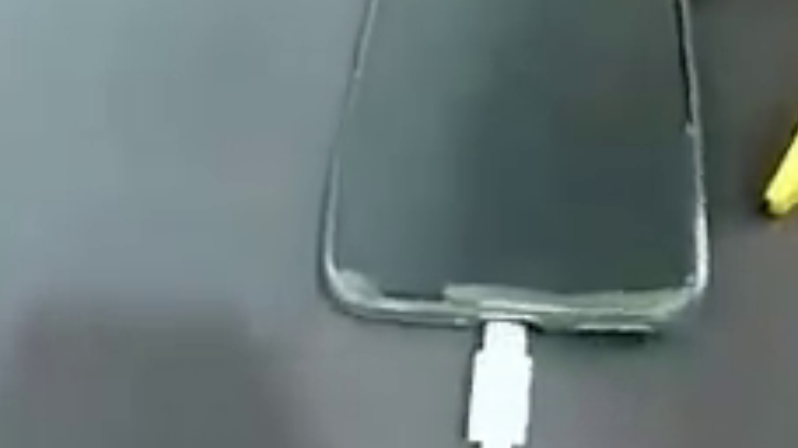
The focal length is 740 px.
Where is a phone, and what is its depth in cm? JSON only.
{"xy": [519, 68], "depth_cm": 17.1}
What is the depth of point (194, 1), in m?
0.19
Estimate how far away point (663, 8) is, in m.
0.17
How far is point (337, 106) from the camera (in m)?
0.17
